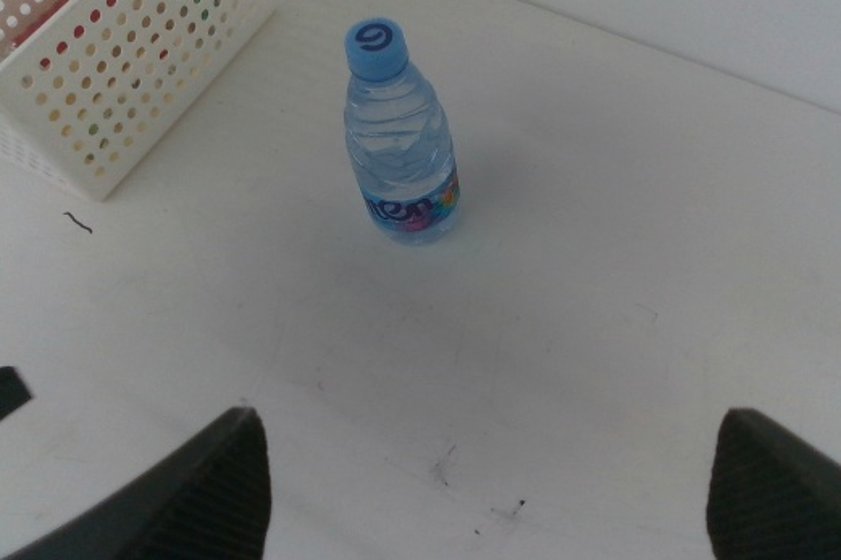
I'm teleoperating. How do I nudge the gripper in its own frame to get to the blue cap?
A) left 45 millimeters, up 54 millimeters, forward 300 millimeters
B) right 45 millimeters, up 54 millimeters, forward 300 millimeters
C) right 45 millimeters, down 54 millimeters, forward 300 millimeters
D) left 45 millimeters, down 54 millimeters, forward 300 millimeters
A
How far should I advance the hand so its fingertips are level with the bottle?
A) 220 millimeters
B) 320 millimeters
B
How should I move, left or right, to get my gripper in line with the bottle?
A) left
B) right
A
